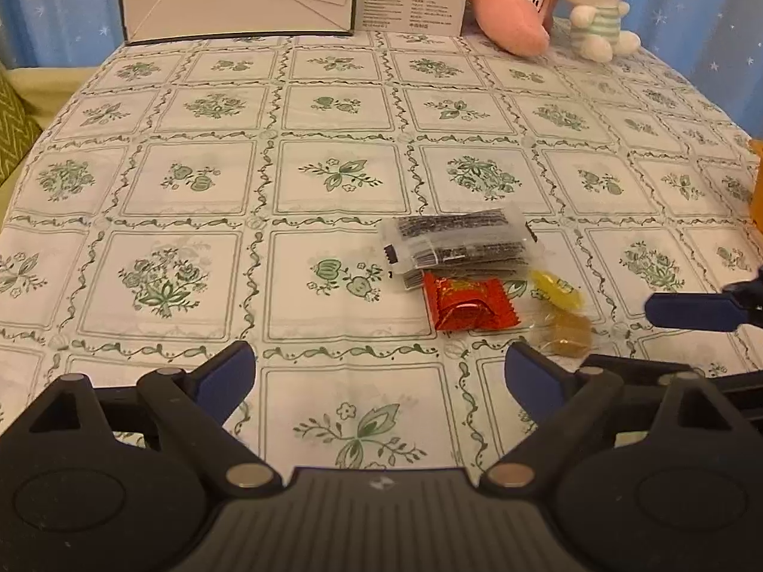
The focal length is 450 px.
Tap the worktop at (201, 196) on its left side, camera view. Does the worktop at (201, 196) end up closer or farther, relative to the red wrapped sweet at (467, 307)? closer
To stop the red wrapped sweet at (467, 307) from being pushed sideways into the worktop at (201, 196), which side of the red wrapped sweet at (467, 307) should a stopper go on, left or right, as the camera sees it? left
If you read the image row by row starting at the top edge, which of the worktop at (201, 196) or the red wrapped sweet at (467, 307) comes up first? the worktop
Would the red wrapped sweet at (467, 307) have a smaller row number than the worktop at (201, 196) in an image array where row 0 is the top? no
